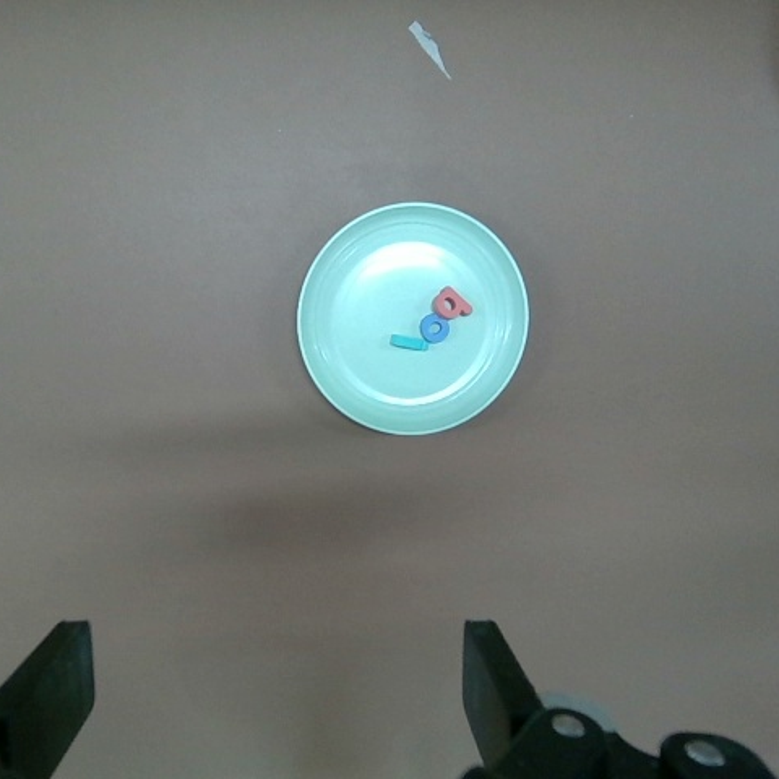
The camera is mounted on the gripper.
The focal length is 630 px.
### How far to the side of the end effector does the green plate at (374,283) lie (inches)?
2.2 in right, more or less.

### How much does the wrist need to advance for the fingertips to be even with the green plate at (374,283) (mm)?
399 mm from the fingertips.

